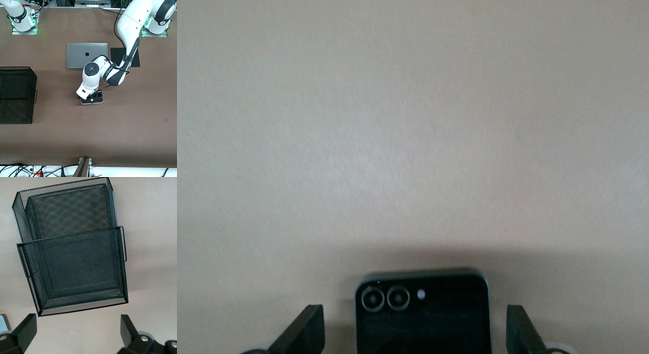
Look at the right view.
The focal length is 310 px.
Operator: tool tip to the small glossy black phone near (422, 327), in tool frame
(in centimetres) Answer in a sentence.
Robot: Expressed in the hand's own frame, the displacement to the small glossy black phone near (422, 327) is 0.4 cm right, 0.5 cm down and 0.6 cm back.
